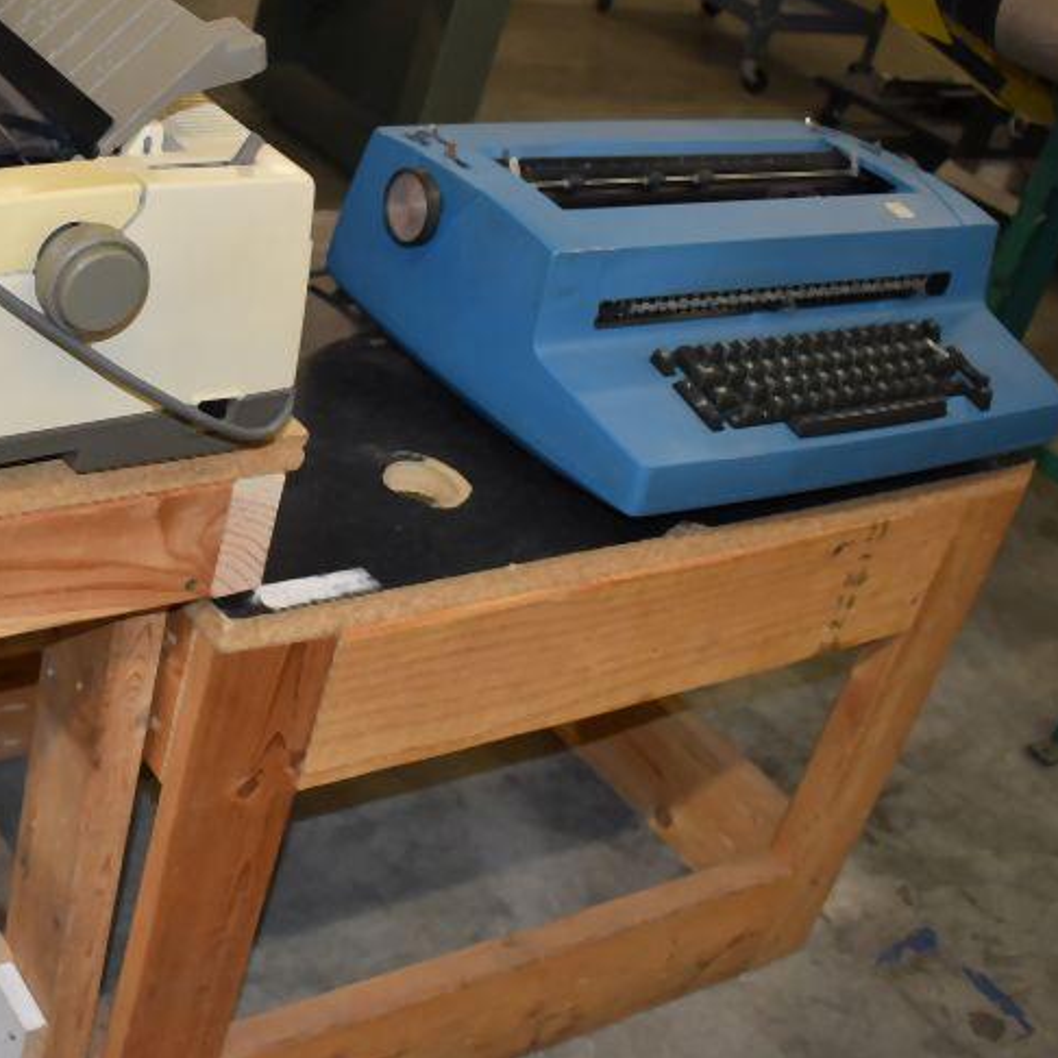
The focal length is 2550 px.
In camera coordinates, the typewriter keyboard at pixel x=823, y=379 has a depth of 1.62 m.
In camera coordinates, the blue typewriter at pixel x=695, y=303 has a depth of 1.63 m.
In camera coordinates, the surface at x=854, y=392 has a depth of 1.63 m.
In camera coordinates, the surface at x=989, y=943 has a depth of 2.09 m.
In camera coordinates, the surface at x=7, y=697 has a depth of 2.05 m.
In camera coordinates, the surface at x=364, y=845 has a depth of 2.07 m.
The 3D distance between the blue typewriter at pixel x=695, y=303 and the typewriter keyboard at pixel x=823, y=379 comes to 0.09 m.
